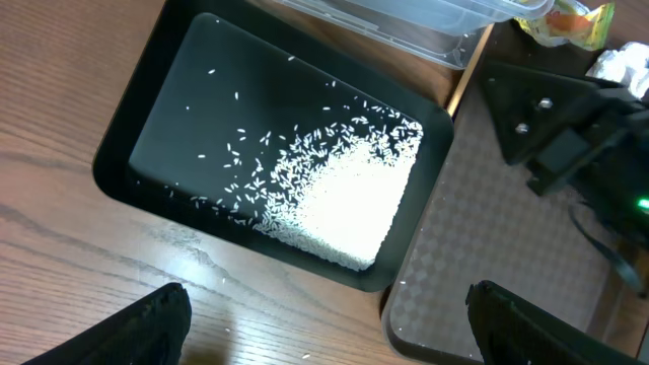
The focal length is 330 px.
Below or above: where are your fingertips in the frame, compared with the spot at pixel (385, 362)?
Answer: above
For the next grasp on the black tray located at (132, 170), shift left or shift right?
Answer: left
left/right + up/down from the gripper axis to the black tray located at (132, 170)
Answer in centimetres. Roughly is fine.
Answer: left by 17, down by 5
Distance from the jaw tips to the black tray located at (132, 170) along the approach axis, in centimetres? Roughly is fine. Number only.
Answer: 20
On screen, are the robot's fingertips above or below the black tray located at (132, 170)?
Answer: below
